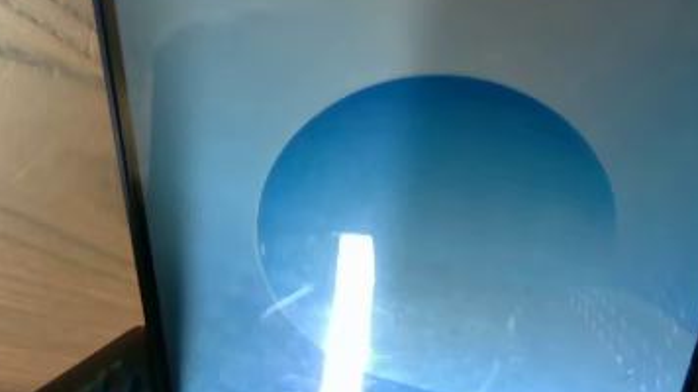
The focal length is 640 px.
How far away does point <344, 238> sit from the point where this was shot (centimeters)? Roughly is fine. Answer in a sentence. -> Point <344, 238> sits about 8 cm away.
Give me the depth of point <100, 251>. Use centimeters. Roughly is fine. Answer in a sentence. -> Its depth is about 30 cm.
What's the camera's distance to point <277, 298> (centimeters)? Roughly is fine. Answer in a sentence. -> The depth is 8 cm.
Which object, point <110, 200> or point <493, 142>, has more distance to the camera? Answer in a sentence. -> The farther one is point <110, 200>.
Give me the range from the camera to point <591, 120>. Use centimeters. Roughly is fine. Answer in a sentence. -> The depth is 7 cm.
